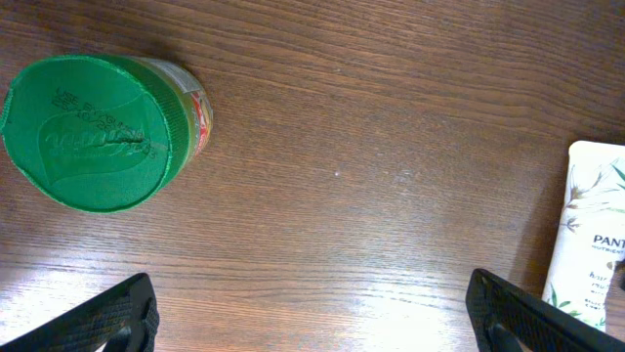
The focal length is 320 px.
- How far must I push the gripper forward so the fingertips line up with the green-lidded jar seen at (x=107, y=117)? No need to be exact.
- Close to 5 cm.
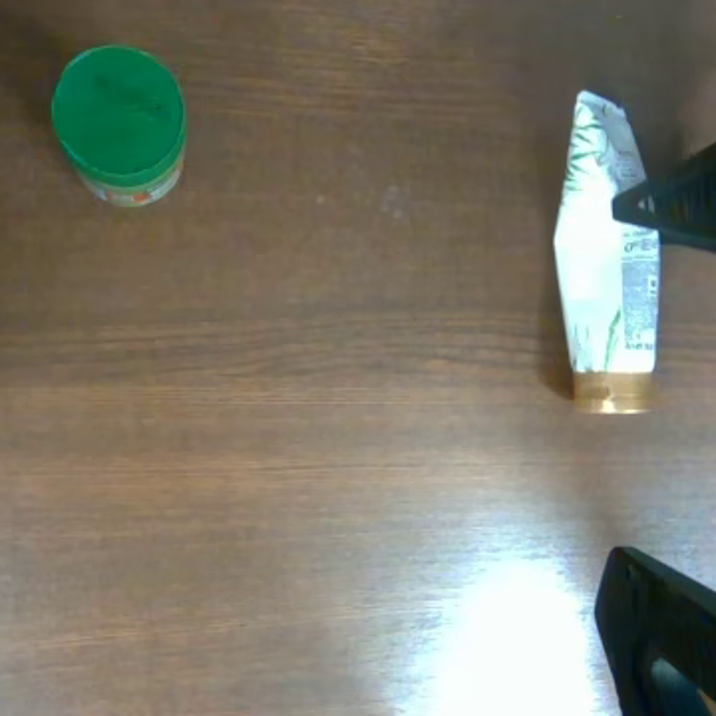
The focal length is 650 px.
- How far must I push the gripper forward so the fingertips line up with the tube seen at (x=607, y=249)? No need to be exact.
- Close to 34 cm.
